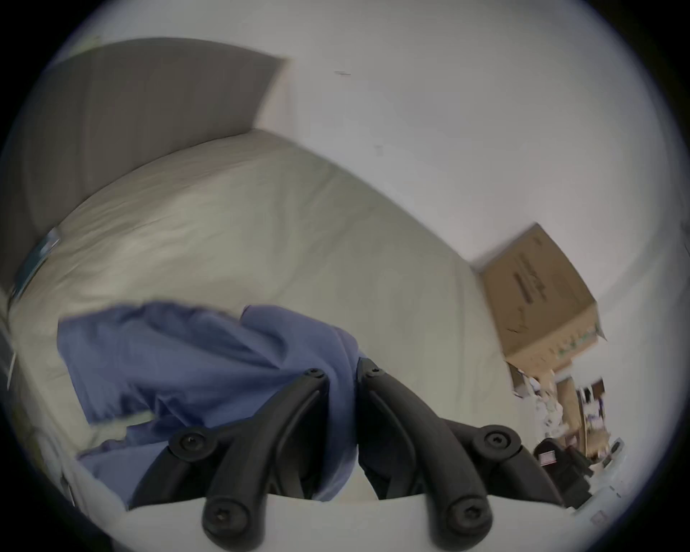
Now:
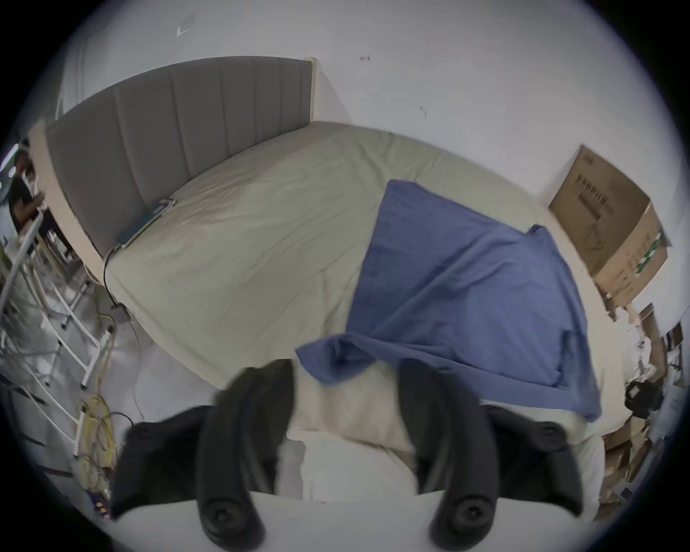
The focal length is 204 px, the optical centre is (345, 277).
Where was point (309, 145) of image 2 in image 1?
[225, 170]
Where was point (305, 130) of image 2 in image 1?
[240, 139]
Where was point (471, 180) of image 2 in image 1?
[401, 251]
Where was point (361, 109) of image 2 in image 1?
[313, 129]
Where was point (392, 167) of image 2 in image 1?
[305, 229]
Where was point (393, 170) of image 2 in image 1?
[304, 234]
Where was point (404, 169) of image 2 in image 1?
[319, 234]
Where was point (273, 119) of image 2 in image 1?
[203, 123]
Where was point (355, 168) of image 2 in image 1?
[255, 226]
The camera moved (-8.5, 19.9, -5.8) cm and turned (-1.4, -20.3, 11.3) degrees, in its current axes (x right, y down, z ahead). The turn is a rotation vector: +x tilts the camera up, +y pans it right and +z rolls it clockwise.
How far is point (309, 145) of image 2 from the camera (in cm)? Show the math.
In image 1: (225, 170)
Lens distortion: too large to triangulate
Estimated depth ≈ 60.2 cm
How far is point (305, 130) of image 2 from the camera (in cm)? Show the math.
In image 1: (240, 139)
Lens distortion: too large to triangulate
Estimated depth ≈ 76.0 cm
